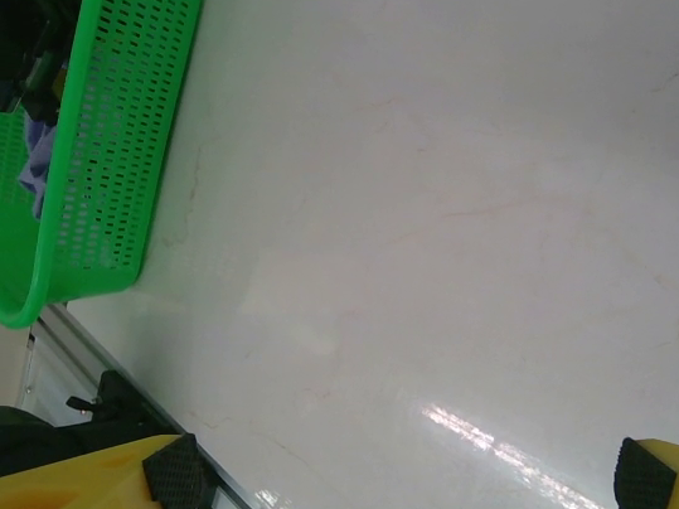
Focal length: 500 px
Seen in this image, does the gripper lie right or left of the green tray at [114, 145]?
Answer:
right
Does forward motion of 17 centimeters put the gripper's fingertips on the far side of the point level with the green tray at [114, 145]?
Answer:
nope
